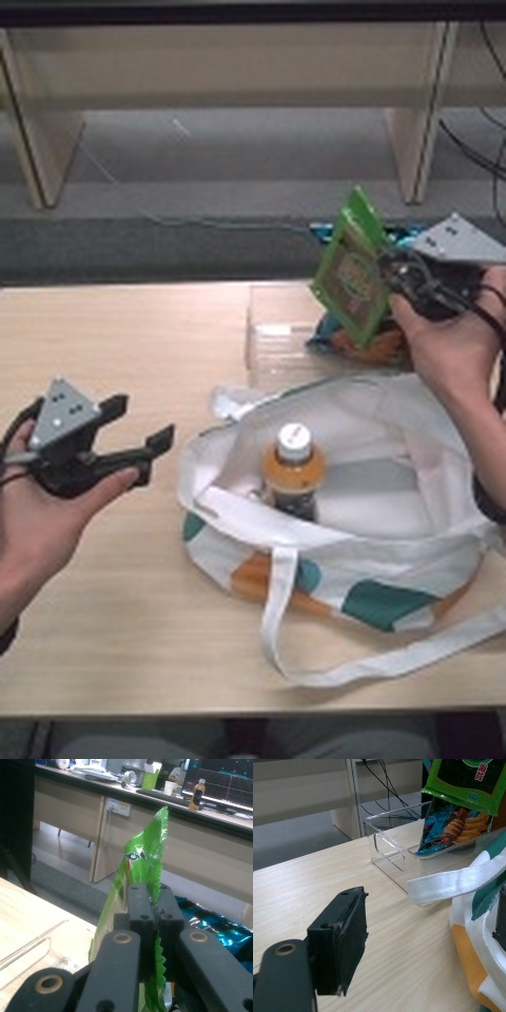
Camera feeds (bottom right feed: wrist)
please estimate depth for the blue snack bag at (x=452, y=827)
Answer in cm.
35.9
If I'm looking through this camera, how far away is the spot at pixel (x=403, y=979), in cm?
23.3
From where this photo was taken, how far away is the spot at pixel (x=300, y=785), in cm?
141.4
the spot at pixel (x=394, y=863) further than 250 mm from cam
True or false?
true
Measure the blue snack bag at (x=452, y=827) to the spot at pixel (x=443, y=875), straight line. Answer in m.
0.198
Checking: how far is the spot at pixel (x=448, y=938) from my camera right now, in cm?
26.6
